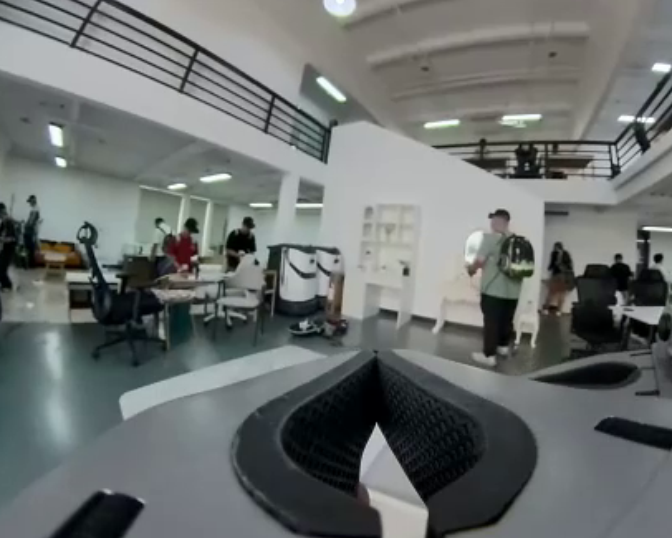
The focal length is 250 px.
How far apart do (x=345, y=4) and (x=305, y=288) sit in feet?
14.64

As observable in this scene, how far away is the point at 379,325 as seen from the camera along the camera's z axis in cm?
361.8

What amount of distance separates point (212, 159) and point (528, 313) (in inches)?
216.83

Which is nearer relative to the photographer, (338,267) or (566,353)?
(566,353)

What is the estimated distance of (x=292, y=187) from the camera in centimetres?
409.9

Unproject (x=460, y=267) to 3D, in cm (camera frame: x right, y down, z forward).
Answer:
(182.1, 1.2, 340.3)

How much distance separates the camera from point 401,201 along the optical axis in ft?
12.66

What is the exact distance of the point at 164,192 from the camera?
6457 mm

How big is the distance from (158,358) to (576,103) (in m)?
9.50

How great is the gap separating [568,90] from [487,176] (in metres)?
4.84

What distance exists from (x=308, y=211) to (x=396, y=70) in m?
4.64

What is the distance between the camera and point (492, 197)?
122.04 inches

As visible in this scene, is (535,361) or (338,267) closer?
(535,361)

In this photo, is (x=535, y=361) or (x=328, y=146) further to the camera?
(x=328, y=146)

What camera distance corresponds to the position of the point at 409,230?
12.459 feet

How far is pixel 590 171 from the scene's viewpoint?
3333mm

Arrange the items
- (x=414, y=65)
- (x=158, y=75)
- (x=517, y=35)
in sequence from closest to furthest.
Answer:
(x=158, y=75), (x=517, y=35), (x=414, y=65)

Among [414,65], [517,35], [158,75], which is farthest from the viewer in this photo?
[414,65]

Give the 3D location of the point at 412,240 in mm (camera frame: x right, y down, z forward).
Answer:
(1193, -423, 3745)

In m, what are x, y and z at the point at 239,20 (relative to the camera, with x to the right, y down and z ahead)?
(-1.657, -3.718, 2.672)

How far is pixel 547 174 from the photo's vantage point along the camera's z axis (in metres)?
3.77

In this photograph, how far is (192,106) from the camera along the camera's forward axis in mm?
2524

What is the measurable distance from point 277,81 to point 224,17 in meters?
1.38
